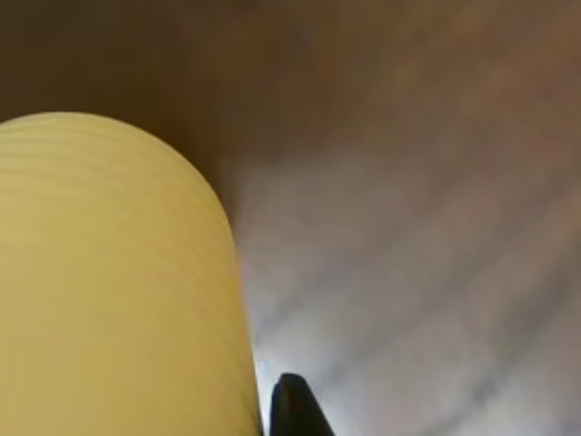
Estimate the extra distance from the camera to pixel [443, 356] compared with pixel [50, 347]. Report lengths in metres. No need to be exact. Return JSON.
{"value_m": 0.08}

Please report the distance between the lens and pixel [96, 144]. Report lengths in metres. No need to be exact. Return JSON.
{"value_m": 0.11}

I want to know how far pixel [167, 160] is from the camera. Report lengths in metres. No need to be exact. Return JSON.
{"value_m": 0.12}

how far away is pixel [457, 219] from the camera in this shot
Report lengths in metres. No need to be exact. Return JSON.
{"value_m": 0.14}

Measure how far pixel [167, 160] and pixel [563, 5] are from each other. Report lengths in metres. No need to be exact. Return JSON.
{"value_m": 0.08}

Give me the depth of pixel [563, 5]. Report lengths in metres. No need to be exact. Return JSON.
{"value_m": 0.12}

What is the distance between the camera and pixel [262, 94] in metres? No need to be exact. Return JSON.
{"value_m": 0.13}

